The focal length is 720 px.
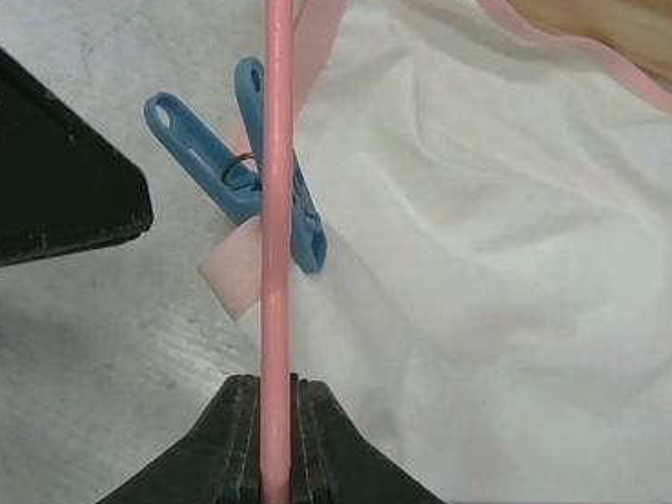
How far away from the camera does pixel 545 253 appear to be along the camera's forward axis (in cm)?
27.8

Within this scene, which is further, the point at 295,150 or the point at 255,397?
the point at 295,150

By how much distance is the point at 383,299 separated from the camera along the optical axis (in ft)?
0.874

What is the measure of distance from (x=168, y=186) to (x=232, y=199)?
0.134 m

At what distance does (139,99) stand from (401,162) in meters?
0.113

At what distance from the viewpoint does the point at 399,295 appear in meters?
0.269

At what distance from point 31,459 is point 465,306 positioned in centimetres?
16.5

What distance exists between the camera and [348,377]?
0.250 metres

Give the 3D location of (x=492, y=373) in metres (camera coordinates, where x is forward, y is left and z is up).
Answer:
(0.259, -0.056, -0.044)

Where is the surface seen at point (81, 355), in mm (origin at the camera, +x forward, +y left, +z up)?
(257, 94, -38)

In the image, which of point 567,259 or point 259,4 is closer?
point 567,259

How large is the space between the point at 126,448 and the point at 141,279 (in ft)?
0.210

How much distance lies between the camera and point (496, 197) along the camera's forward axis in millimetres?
287

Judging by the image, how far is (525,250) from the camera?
27.8 centimetres

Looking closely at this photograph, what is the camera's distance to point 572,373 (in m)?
0.260

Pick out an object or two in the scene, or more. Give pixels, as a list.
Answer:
- pink hanger (281,131)

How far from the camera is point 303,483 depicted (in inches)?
3.53

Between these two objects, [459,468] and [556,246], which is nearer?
[459,468]
